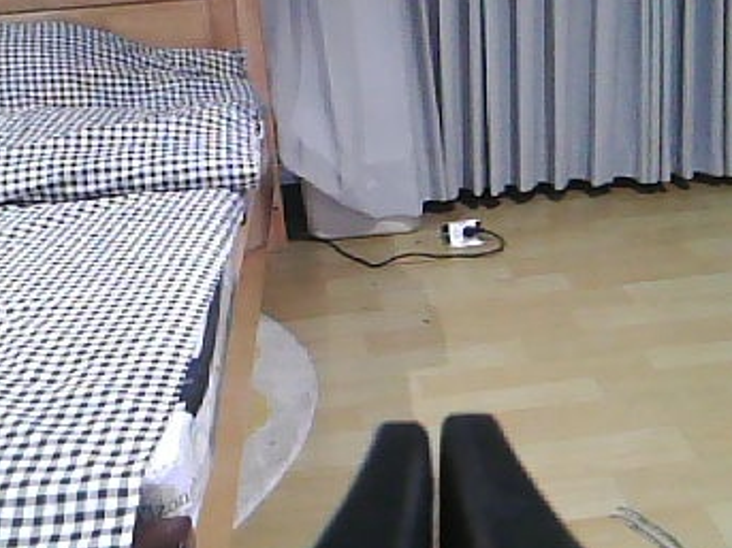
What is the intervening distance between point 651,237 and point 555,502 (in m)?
1.329

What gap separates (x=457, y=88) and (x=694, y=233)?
81.8 cm

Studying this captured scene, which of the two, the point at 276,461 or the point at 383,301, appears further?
the point at 383,301

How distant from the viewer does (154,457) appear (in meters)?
1.099

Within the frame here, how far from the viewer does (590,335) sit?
237.8cm

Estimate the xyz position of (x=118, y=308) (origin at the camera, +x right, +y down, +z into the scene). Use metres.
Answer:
(-0.338, 0.046, 1.481)

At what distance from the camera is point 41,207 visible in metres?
1.948

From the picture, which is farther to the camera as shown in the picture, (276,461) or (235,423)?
(276,461)

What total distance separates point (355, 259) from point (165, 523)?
194.6 centimetres

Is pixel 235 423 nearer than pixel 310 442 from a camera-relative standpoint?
Yes

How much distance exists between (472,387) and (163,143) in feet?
2.611

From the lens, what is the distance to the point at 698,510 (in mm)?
1738

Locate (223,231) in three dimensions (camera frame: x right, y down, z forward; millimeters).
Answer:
(-237, -71, 1779)

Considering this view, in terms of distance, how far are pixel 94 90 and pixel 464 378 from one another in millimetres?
1147

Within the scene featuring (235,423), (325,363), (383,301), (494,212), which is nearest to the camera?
(235,423)

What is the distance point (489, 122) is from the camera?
3.173 metres

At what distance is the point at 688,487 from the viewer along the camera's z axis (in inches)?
71.16

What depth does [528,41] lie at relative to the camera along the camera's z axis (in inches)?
122.52

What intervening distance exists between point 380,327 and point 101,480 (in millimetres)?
1489

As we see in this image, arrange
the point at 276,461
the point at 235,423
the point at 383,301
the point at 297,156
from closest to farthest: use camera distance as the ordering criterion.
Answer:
the point at 235,423 < the point at 276,461 < the point at 383,301 < the point at 297,156

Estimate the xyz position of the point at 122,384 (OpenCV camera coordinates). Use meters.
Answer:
(-0.279, 0.128, 1.253)

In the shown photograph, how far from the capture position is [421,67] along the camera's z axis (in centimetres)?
308.5

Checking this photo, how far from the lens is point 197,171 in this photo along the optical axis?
6.549 feet
